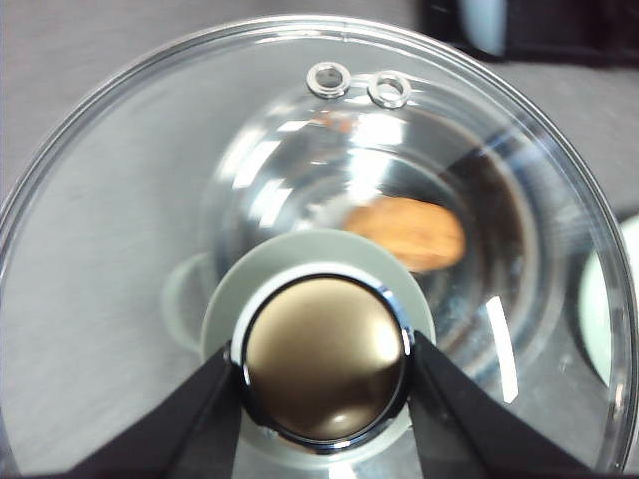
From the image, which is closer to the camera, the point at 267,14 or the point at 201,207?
the point at 201,207

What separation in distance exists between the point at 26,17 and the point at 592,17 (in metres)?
0.621

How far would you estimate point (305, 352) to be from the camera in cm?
10.9

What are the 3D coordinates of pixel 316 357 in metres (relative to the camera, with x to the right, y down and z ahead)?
(-0.001, 0.028, 0.108)

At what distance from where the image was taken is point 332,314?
0.363 ft

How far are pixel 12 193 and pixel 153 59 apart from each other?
0.069m

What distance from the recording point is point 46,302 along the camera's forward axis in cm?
44.4

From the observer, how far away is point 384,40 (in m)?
0.174

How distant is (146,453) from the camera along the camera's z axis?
0.252 feet

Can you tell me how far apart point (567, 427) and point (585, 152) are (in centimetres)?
27.1

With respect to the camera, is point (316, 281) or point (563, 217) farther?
point (563, 217)

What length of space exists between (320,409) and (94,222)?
0.422 m

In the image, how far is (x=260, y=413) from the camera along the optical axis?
10.7cm

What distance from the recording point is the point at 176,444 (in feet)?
0.259

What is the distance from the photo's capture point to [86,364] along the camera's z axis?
16.98 inches

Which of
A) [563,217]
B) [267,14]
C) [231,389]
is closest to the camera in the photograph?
[231,389]

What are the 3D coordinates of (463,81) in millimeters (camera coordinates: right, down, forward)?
(56, -62, 177)

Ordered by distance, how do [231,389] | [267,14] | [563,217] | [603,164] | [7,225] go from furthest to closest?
1. [267,14]
2. [603,164]
3. [563,217]
4. [7,225]
5. [231,389]

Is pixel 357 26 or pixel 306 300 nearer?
pixel 306 300

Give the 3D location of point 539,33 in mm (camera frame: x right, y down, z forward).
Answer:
(236, -221, 482)

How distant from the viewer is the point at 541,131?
17.9 centimetres

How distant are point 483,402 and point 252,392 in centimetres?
5.1

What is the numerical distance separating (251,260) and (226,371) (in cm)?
3.5
